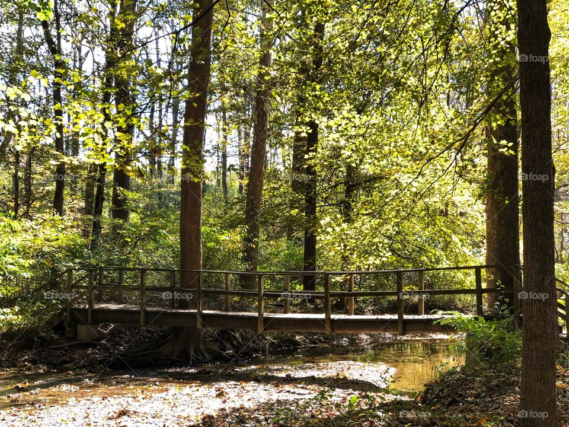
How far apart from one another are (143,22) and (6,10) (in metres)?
6.65

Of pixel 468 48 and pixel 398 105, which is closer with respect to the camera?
pixel 468 48

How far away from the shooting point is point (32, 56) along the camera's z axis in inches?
675

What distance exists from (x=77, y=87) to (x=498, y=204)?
27.3 feet

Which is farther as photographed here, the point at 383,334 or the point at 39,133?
the point at 383,334

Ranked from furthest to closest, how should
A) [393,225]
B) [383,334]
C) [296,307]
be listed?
[383,334] > [296,307] > [393,225]

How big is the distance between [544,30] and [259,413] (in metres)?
6.44

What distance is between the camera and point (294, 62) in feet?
26.5

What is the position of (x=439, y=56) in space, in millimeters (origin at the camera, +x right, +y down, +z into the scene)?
(3208, -3257, 9859)

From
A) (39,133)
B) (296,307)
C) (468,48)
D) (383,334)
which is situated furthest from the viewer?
(383,334)

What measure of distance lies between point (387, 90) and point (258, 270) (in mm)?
7923

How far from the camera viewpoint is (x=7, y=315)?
10.6 meters

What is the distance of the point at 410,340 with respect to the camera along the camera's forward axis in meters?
17.3

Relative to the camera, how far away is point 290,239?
21.2 m

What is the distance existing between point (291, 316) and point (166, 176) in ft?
132

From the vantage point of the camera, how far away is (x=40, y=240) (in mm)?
12867

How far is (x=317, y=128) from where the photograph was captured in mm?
17828

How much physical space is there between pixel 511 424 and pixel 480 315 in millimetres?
4573

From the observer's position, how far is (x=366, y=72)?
8172 mm

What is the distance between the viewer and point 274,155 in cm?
2352

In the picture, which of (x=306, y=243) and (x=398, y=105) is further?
(x=306, y=243)

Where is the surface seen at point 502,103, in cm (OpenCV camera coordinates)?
(366, -184, 798)

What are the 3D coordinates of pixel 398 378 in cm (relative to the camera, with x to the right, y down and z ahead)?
(258, 374, 1084)
